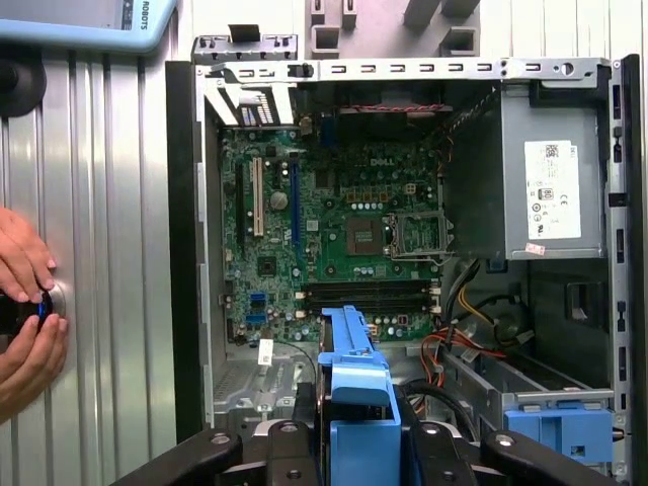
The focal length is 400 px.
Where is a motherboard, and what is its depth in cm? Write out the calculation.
Position in the image: (331, 227)
Opposite edges: (224, 236), (446, 233)
Apparent span = √((446 − 224)² + (236 − 233)²) = 222 px
Physical span ≈ 24.5 cm
Depth = focal length × physical span ÷ apparent span = 400 × 24.5 ÷ 222 = 44.1 cm
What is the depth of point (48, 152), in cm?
46.2
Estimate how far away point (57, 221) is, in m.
0.47
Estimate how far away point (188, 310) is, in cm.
29.5
